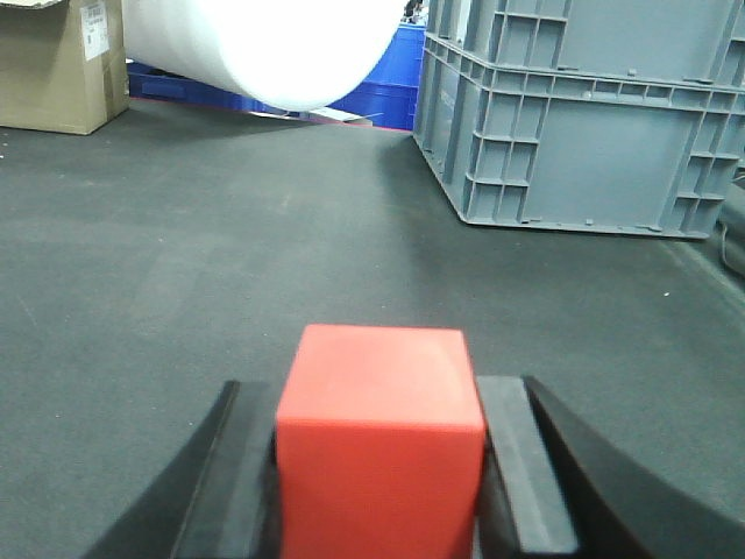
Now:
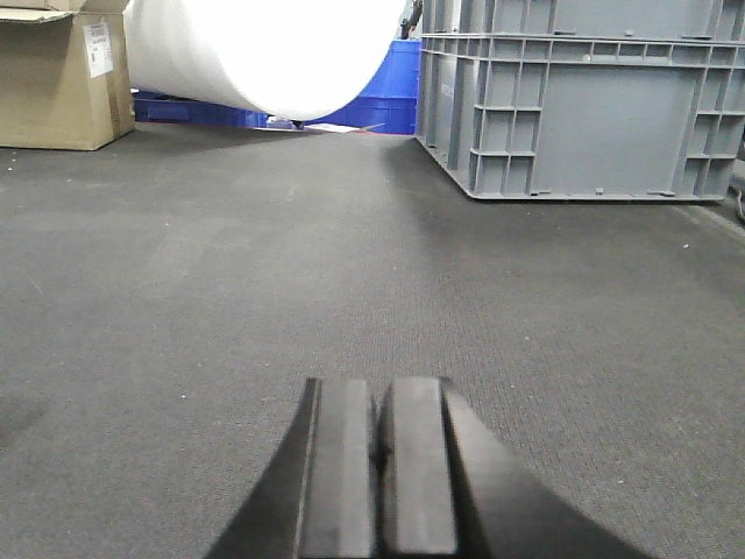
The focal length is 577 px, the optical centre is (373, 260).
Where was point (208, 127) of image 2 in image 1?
[204, 109]
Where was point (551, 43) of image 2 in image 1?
[553, 78]
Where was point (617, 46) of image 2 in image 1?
[619, 85]
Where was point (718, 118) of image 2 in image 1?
[711, 160]
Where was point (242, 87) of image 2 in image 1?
[239, 78]
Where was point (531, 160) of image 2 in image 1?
[524, 189]
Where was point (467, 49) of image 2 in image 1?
[470, 70]
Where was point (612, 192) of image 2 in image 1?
[601, 225]
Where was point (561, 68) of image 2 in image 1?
[562, 102]
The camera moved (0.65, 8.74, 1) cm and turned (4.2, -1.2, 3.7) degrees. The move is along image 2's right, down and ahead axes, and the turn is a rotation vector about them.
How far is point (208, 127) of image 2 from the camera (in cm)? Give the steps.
In image 1: (204, 109)
Lens distortion: small
Without the rotation = (204, 109) rotated by (-4.2, 1.2, -3.7) degrees = (212, 165)
Shift in y = 165 - 127 = 38 px
Pixels from centre = 165 - 260 = -95 px
Depth = (focal length · move down - pixels from centre · move ahead) / shift = (577 · 8.74 - (-95) · 1) / 38 = (5042.98 - (-95)) / 38 = 5137.98 / 38 = 135.2 cm
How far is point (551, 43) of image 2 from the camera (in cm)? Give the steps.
In image 1: (553, 78)
Lens distortion: small
Without the rotation = (553, 78) rotated by (-4.2, 1.2, -3.7) degrees = (552, 111)
Shift in y = 111 - 43 = 68 px
Pixels from centre = 111 - 260 = -149 px
Depth = (focal length · move down - pixels from centre · move ahead) / shift = (577 · 8.74 - (-149) · 1) / 68 = (5042.98 - (-149)) / 68 = 5191.98 / 68 = 76.4 cm
